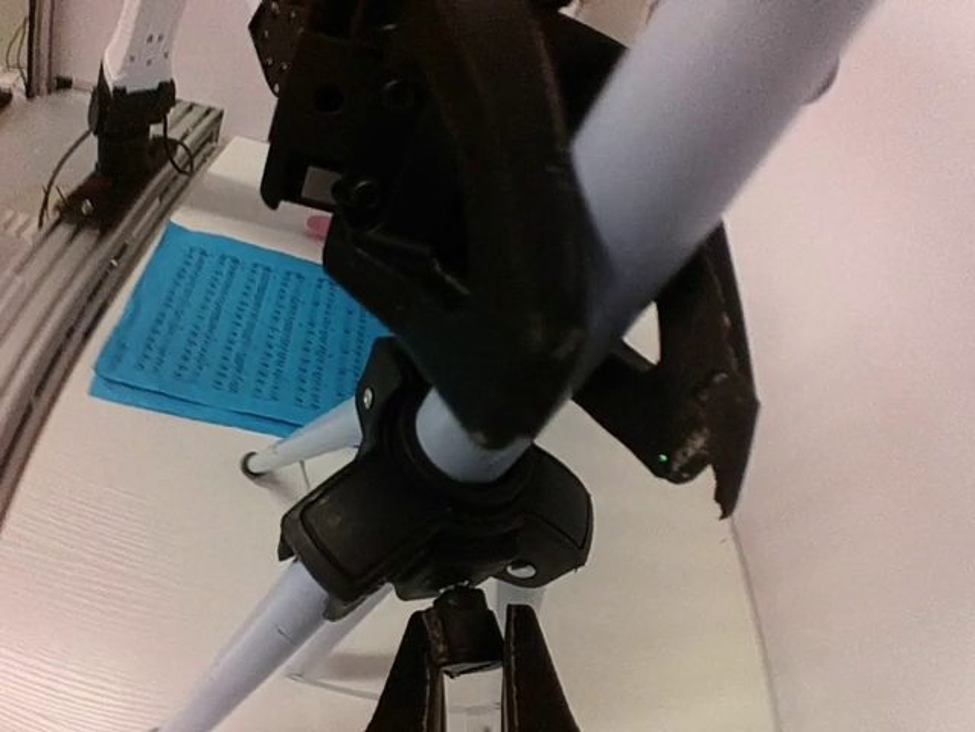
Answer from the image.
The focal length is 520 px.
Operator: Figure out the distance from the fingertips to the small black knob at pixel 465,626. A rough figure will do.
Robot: 0.01 m
